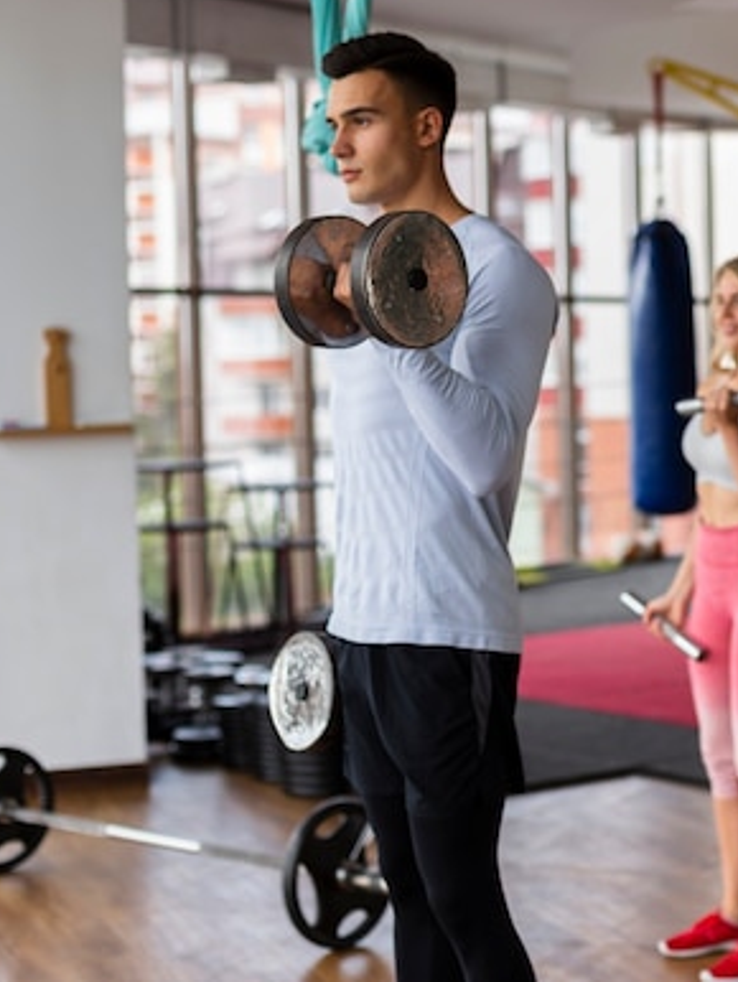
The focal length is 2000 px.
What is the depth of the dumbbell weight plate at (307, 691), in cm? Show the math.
Edges: (299, 631), (303, 752)
True size ≈ 17.3 cm
Size in the image = √((303 - 299)² + (752 - 631)²) = 121 px
Distance from the camera = focal length · true size / size in the image = 2000 · 17.3 / 121 = 286.0 cm
